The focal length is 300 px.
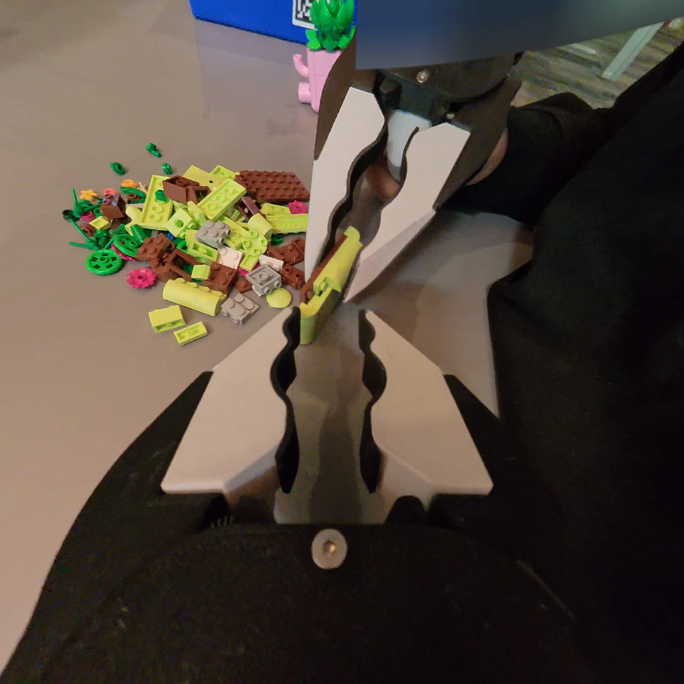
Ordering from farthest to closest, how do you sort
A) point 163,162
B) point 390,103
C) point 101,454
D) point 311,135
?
point 311,135 → point 163,162 → point 390,103 → point 101,454

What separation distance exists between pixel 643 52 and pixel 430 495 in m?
5.03

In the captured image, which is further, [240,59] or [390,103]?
[240,59]

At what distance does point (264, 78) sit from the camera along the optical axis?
0.32 metres

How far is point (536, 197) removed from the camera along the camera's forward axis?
252 millimetres

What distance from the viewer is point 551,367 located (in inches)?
7.19

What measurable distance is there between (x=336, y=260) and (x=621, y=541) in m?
0.17

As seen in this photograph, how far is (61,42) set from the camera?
27.5 centimetres

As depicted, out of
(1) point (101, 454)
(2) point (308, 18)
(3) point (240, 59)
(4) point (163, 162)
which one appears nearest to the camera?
(1) point (101, 454)

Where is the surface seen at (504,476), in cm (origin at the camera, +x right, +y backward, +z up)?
(3.5, -6.7, -2.9)

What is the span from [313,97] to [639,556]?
1.277ft

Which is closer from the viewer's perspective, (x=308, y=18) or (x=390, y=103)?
(x=390, y=103)

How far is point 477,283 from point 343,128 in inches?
5.95

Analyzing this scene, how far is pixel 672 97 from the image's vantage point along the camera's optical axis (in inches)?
6.35

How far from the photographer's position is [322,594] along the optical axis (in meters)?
0.04

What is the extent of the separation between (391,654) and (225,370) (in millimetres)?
77

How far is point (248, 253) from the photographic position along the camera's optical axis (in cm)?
19.5

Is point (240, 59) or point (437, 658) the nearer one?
point (437, 658)

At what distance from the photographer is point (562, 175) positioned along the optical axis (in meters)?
0.24

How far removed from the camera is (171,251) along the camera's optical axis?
0.19m

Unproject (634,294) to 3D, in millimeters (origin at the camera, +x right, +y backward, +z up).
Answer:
(157, -168, 26)

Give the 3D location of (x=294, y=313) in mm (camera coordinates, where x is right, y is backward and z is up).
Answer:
(-20, -125, 12)

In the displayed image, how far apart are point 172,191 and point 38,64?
0.715 ft
